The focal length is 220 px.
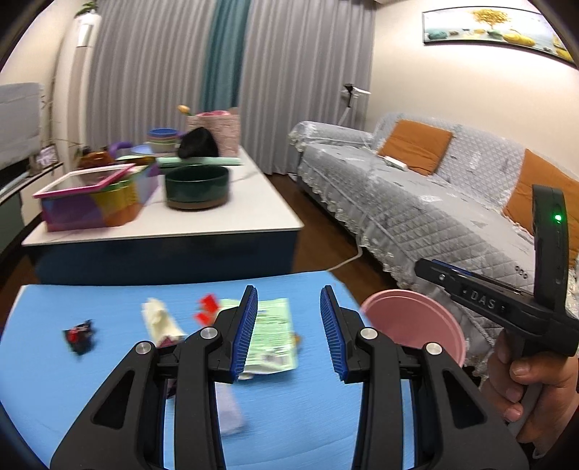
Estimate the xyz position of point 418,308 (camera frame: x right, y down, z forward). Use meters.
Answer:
(0.298, 0.168, 0.433)

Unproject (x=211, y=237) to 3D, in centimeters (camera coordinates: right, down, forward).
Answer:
(-11.8, 0.2, 32.5)

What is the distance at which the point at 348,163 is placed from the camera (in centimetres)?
109.2

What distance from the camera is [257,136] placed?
197.2 centimetres

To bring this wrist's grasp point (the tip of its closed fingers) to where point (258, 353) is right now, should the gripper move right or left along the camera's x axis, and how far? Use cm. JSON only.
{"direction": "left", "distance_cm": 3.5}

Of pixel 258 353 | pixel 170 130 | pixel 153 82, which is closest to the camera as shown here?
pixel 258 353

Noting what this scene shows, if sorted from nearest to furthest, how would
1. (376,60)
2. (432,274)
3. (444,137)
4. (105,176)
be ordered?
(432,274), (105,176), (444,137), (376,60)

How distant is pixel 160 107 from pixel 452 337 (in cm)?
233.9

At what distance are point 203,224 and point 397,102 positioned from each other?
2.055 metres

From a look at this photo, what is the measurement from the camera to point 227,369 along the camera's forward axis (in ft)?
0.205

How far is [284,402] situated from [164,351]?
20.1 centimetres

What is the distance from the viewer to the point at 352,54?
5.644 feet

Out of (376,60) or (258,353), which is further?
(376,60)

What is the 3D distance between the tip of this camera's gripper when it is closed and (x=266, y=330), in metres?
0.158

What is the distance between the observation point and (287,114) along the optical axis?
1929 mm

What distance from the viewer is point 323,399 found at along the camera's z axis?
209mm

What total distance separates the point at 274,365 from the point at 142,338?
192 mm

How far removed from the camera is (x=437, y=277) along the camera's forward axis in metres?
0.158

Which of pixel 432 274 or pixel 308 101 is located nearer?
pixel 432 274

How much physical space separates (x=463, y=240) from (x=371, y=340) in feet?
2.148

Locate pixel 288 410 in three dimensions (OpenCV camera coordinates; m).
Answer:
(-0.001, 0.197, 0.193)

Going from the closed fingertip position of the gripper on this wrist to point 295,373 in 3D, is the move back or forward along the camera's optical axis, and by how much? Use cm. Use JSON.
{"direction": "forward", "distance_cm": 11.0}

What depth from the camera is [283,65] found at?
1.657 meters

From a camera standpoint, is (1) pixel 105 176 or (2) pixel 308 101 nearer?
(1) pixel 105 176

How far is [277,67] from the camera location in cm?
165.3

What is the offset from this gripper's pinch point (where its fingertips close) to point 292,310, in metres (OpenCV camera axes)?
(0.004, 0.081, 0.204)

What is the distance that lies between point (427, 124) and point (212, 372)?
5.761ft
